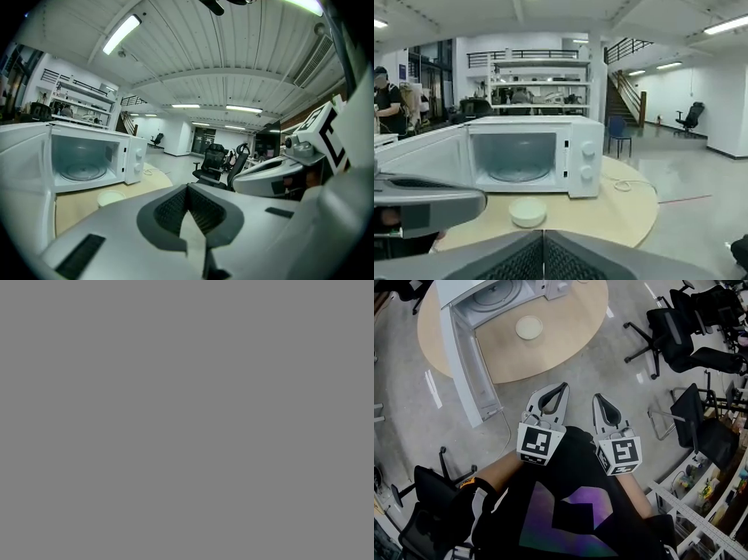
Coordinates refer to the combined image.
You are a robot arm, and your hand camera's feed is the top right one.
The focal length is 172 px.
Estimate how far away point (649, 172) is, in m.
2.700
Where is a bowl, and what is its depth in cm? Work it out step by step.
Pixel: (529, 211)
Edge pixels: (509, 213), (546, 213)
Span in pixels = 546 - 509 = 37 px
True span ≈ 9.6 cm
Distance from the camera = focal length × true span / span in pixels = 172 × 9.6 / 37 = 44.6 cm
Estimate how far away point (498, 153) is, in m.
0.792
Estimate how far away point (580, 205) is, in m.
0.536
